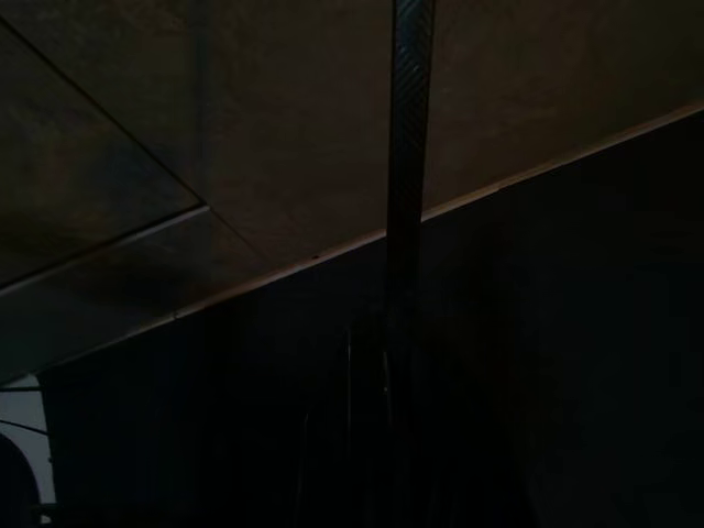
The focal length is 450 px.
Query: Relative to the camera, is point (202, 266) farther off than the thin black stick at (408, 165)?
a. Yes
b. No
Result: a
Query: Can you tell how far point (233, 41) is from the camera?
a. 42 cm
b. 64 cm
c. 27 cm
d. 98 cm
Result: c
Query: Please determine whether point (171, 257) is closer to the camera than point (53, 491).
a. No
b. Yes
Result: b
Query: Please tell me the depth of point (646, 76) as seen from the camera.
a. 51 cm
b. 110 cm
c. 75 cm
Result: a
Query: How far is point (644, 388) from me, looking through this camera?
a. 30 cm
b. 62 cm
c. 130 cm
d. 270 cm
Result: b
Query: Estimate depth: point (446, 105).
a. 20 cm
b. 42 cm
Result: b
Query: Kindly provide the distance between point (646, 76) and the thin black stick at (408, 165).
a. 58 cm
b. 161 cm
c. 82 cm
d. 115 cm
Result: a
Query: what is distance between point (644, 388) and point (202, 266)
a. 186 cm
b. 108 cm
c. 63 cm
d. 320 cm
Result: c
